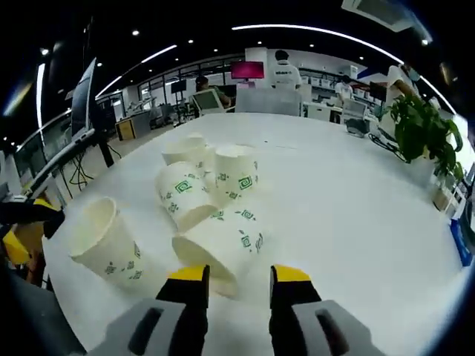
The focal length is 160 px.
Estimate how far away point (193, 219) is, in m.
0.156
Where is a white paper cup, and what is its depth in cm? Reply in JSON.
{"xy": [234, 159], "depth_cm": 17.8}
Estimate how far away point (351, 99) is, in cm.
259.0
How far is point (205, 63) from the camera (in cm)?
383.8
